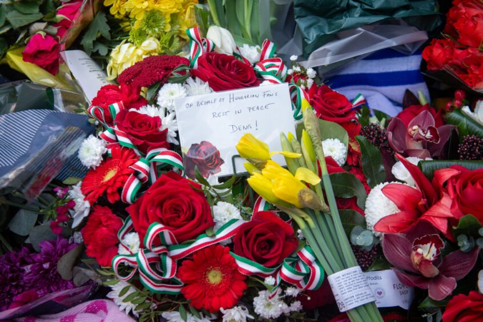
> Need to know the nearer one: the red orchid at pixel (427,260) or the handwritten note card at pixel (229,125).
the red orchid
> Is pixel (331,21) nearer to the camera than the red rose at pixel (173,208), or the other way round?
the red rose at pixel (173,208)
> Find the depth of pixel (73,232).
634 mm
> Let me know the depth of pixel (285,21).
877 mm
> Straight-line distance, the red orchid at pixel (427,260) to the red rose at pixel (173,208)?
248 mm
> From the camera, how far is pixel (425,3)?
798 mm
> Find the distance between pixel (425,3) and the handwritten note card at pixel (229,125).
368 mm
